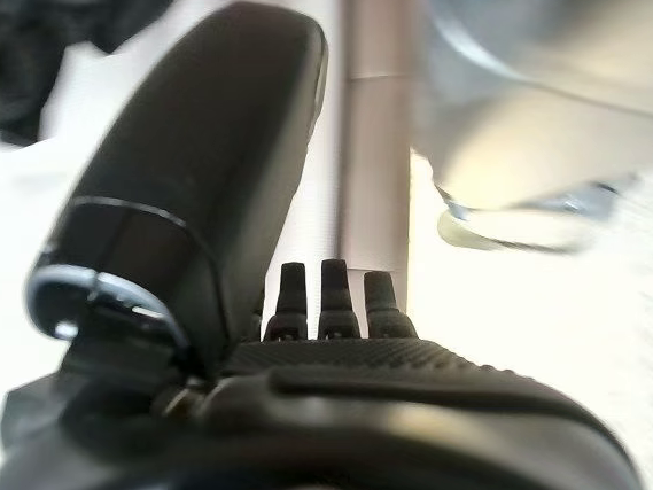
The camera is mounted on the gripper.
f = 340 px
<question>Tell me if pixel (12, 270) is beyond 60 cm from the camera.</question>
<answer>no</answer>
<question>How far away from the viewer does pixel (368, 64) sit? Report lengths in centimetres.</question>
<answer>39.9 cm</answer>
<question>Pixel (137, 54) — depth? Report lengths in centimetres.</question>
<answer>29.9 cm</answer>
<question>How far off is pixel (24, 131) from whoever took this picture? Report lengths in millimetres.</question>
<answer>307 mm</answer>
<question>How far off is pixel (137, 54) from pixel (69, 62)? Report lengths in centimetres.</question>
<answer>7.4 cm</answer>
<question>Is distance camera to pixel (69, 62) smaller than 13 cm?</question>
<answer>no</answer>
